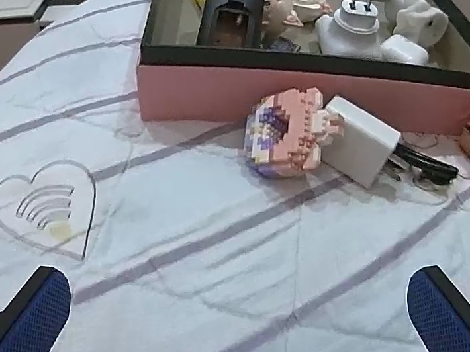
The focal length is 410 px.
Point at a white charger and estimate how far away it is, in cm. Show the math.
Location: (361, 141)
Opposite edges: (335, 169), (369, 113)
Size in the image = sqrt((369 - 335)^2 + (169 - 113)^2) = 66 px
Real size ≈ 4.2 cm
Depth = focal length * real size / size in the image = 410 * 4.2 / 66 = 26.1 cm
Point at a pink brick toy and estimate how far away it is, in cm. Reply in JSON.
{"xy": [288, 134], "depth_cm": 23.2}
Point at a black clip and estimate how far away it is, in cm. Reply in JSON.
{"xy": [427, 167], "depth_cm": 25.0}
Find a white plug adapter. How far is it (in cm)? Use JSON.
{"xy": [351, 28], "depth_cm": 29.3}
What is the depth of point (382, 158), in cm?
23.4
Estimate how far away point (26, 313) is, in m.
0.08
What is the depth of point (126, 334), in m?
0.17
